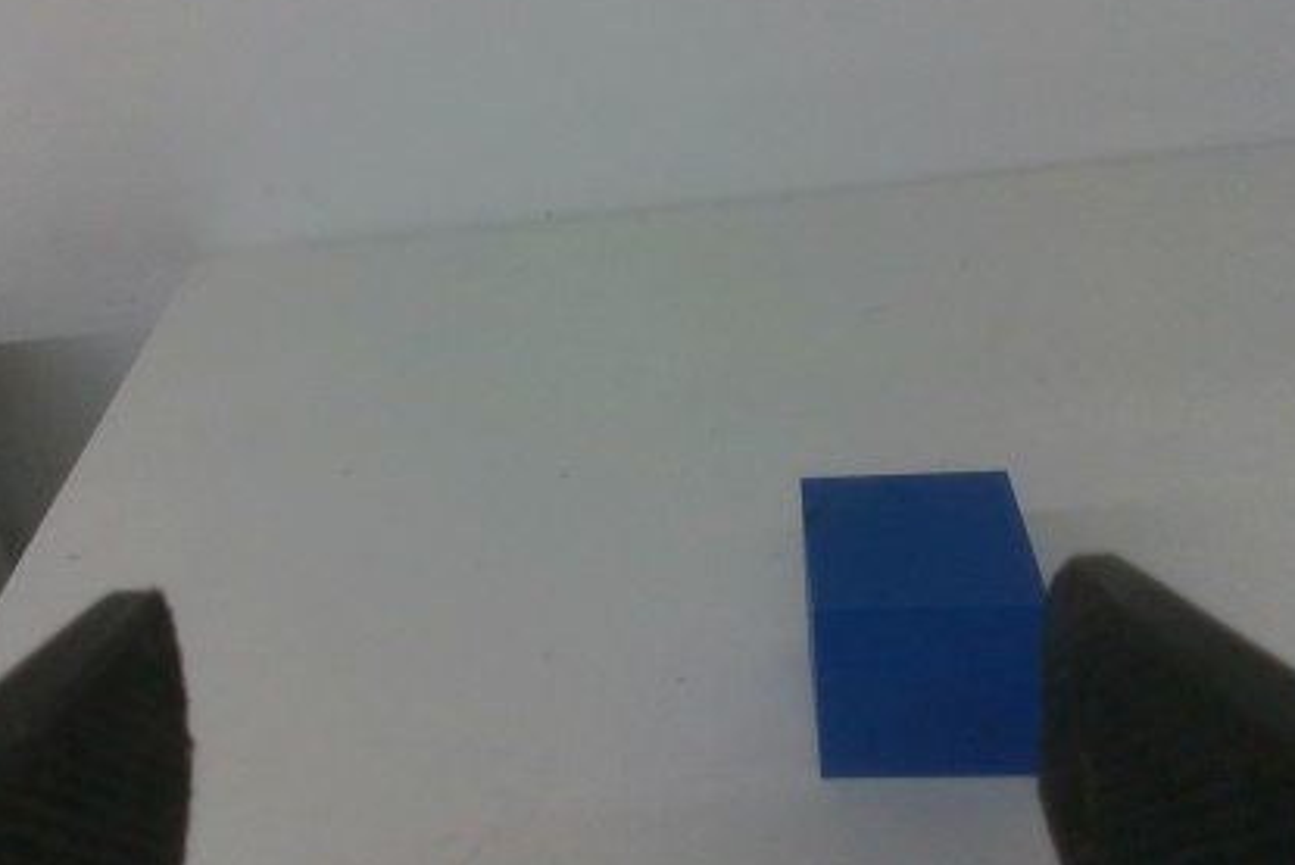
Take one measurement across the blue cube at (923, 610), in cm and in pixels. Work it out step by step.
Physical size ≈ 6.9 cm
Edges: (922, 476), (926, 776)
Size in the image = √((926 - 922)² + (776 - 476)²) = 300 px
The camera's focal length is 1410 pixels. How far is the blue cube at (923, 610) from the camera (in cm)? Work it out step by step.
Depth = focal length × physical size / size in the image = 1410 × 6.9 / 300 = 32.4 cm
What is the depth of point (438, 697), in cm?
38.0
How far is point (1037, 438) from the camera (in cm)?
44.9
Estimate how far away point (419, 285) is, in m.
0.615
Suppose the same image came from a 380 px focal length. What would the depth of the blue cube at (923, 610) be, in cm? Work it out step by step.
Depth = focal length × physical size / size in the image = 380 × 6.9 / 300 = 8.7 cm
